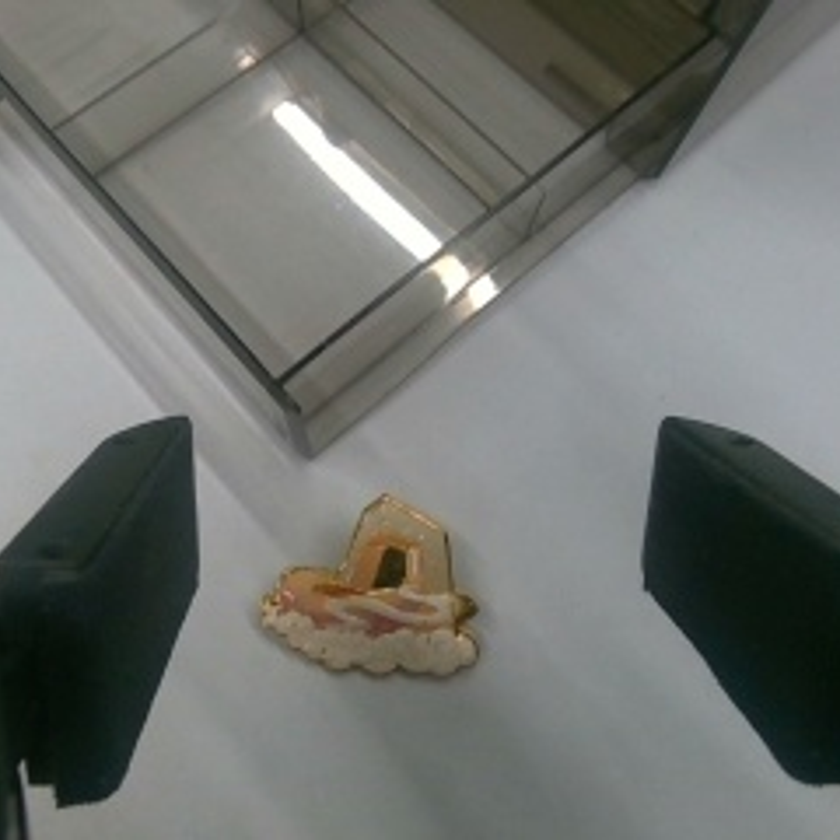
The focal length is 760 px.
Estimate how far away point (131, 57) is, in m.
0.175
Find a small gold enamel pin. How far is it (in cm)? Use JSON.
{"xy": [372, 614], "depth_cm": 12.9}
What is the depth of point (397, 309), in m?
0.156
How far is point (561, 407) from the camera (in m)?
0.151
